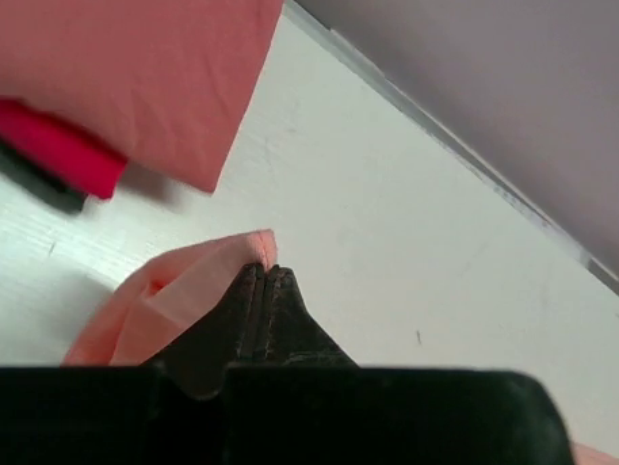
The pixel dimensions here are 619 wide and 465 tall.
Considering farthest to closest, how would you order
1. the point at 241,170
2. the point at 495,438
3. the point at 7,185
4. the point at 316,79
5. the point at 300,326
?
the point at 316,79, the point at 241,170, the point at 7,185, the point at 300,326, the point at 495,438

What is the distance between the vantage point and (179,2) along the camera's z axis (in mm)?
276

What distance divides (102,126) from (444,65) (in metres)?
0.305

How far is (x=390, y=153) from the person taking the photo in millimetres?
458

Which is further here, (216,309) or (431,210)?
(431,210)

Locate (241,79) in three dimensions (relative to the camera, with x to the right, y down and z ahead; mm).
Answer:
(-39, -88, 303)

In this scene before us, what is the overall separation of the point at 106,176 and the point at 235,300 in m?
0.196

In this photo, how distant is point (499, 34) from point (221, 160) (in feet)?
0.801

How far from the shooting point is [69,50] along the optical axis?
24.1 centimetres

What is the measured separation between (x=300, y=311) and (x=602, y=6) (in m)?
0.357

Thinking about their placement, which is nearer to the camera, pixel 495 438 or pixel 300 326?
pixel 495 438

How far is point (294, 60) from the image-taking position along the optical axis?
0.416m

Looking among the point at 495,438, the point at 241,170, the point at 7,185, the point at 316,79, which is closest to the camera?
the point at 495,438

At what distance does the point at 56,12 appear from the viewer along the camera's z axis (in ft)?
0.787

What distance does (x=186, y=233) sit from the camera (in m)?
0.348

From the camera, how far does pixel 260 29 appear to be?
308 mm

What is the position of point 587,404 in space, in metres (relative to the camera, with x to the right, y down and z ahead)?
(0.284, 0.176, 0.556)

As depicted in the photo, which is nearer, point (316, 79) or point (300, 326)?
point (300, 326)

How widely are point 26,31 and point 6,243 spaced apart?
12.1 centimetres

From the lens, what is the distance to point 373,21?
43.7 centimetres

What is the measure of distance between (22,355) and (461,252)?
0.361 meters

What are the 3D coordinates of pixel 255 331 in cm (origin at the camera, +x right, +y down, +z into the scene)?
(-1.0, 1.8, 9.7)

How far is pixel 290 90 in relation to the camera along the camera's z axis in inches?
16.14
